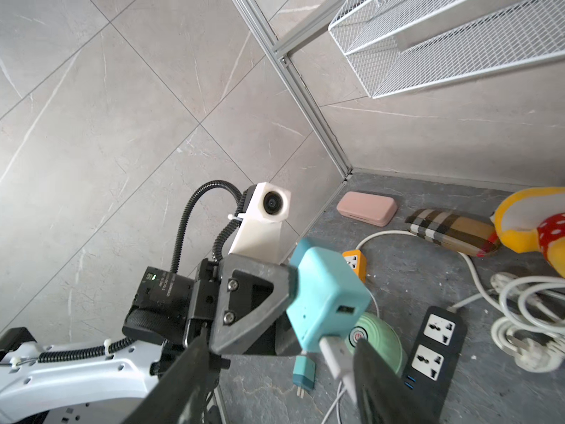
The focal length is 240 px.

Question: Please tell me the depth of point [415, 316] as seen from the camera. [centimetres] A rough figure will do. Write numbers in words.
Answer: forty-two centimetres

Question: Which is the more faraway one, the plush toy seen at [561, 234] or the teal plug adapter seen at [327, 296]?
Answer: the plush toy

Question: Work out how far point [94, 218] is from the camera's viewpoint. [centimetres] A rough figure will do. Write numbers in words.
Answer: fifty-six centimetres

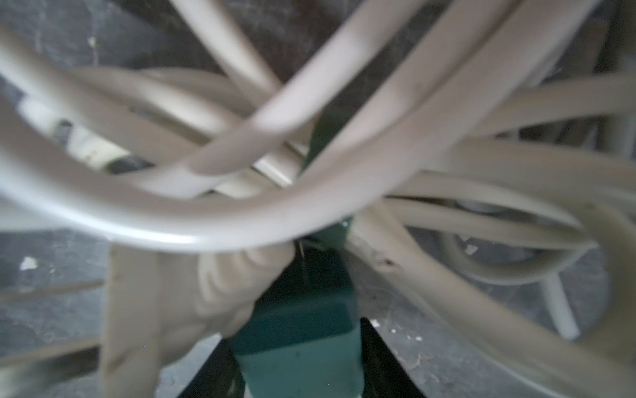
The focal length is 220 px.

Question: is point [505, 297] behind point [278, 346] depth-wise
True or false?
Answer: true

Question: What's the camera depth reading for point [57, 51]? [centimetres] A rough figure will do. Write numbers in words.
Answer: six centimetres

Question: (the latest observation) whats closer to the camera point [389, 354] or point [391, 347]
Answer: point [389, 354]

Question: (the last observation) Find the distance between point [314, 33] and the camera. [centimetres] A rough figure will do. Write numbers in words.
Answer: six centimetres

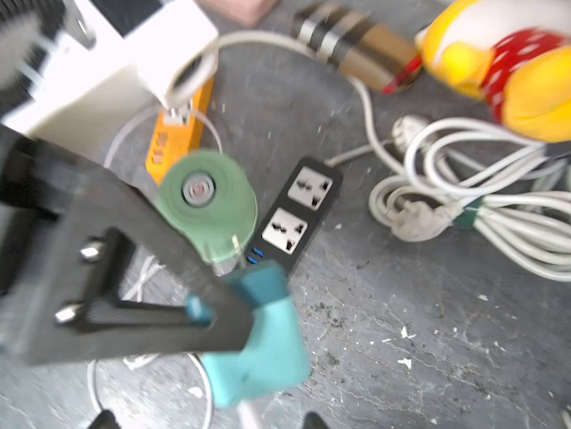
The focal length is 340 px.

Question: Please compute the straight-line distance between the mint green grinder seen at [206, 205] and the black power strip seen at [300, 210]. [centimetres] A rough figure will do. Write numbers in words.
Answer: twelve centimetres

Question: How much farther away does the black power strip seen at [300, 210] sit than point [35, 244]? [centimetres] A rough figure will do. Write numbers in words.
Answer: twenty-six centimetres

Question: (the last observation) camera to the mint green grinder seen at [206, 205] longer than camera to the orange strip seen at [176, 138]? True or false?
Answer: false

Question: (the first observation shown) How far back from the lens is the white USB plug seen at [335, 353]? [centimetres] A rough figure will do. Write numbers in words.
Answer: eleven centimetres

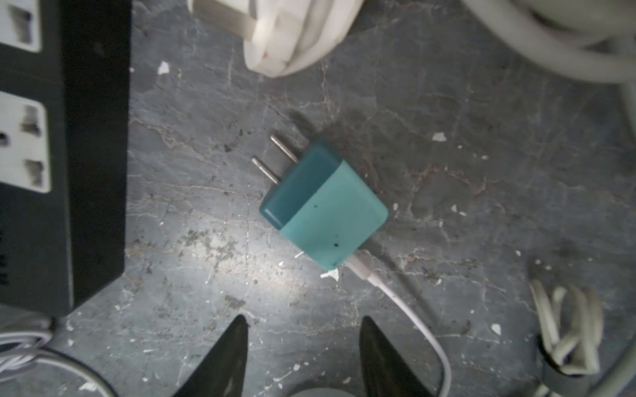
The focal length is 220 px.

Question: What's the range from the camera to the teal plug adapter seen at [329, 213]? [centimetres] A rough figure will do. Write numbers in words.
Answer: nine centimetres

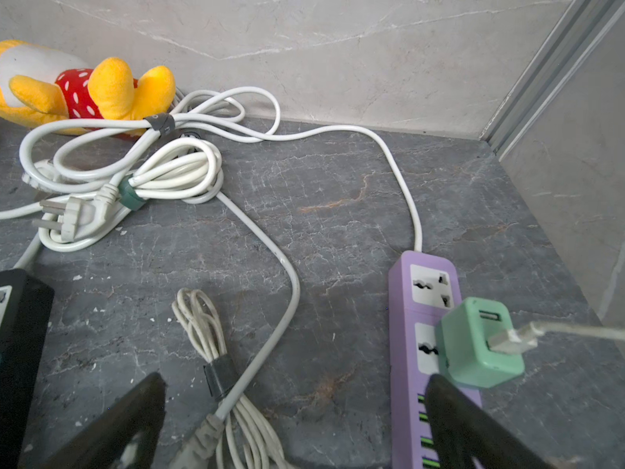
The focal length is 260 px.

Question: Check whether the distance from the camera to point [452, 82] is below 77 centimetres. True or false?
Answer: true

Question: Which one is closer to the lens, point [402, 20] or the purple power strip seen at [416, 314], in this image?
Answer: the purple power strip seen at [416, 314]

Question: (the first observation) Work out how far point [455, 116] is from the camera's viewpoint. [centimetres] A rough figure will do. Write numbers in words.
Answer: forty-six centimetres

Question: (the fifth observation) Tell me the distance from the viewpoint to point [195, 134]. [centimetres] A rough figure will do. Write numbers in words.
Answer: thirty-one centimetres

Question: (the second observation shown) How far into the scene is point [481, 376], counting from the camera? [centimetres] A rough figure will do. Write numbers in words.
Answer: twelve centimetres

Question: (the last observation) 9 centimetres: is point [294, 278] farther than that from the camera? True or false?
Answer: true

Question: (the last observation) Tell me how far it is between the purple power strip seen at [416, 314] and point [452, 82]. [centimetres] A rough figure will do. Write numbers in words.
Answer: thirty-five centimetres

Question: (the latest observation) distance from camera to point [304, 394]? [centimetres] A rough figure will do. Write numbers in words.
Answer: nineteen centimetres

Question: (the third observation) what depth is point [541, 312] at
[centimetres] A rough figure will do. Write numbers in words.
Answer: thirty-five centimetres

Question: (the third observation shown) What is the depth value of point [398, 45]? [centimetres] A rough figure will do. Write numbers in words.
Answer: forty-one centimetres

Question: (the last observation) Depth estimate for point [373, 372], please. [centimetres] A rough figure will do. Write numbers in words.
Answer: twenty-one centimetres

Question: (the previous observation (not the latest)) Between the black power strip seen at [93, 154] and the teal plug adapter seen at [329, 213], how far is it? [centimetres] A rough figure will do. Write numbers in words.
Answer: eleven centimetres

